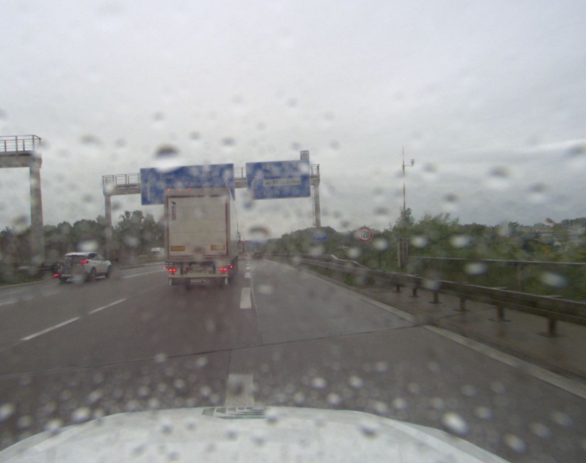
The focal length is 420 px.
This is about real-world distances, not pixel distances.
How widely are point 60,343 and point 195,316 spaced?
3319 millimetres

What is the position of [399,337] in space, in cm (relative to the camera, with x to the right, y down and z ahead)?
(170, 175, 728)

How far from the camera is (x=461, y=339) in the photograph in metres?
7.23

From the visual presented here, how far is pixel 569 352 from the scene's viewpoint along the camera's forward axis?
6.03 metres

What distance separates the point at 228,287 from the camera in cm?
1516

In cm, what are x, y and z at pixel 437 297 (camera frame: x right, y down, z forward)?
(378, 177, 1197)

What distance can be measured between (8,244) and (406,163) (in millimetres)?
55823

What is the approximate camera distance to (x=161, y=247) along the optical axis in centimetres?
1495

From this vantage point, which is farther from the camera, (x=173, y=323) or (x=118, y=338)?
(x=173, y=323)

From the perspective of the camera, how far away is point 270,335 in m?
7.33

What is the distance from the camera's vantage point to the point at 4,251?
5209 centimetres

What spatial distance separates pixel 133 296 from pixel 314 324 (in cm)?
807

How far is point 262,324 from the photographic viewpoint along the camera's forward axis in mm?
8444

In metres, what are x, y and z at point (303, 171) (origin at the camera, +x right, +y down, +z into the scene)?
(0.74, -5.54, 40.43)

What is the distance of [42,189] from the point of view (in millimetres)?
37533

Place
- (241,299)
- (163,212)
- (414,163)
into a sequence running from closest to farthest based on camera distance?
(241,299), (163,212), (414,163)

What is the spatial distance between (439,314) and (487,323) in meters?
1.19

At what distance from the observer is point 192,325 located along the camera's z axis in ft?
27.3

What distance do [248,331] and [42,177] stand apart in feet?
127

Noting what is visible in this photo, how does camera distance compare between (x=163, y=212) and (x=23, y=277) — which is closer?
(x=163, y=212)

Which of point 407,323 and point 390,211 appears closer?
point 407,323

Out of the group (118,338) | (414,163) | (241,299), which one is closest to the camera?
(118,338)

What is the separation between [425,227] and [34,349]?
18120 millimetres
